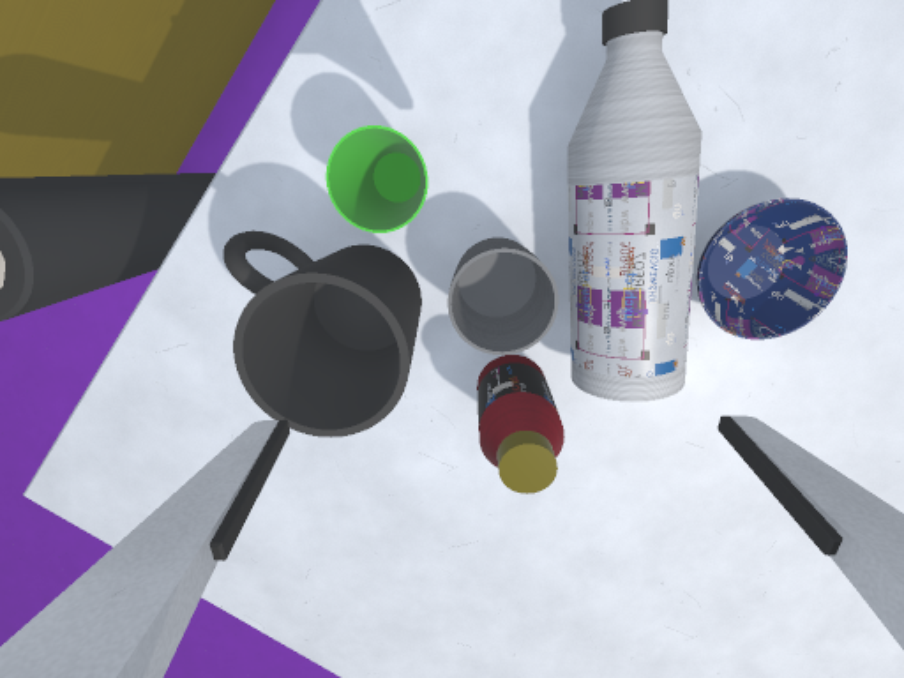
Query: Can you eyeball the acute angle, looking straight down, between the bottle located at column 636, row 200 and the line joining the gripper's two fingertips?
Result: 85°
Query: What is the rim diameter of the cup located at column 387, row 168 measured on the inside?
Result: 2 inches
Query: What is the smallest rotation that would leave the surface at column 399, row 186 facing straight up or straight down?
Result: 0°
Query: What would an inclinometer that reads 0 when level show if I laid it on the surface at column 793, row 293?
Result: 55°
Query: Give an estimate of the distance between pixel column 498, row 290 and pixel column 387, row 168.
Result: 4 inches
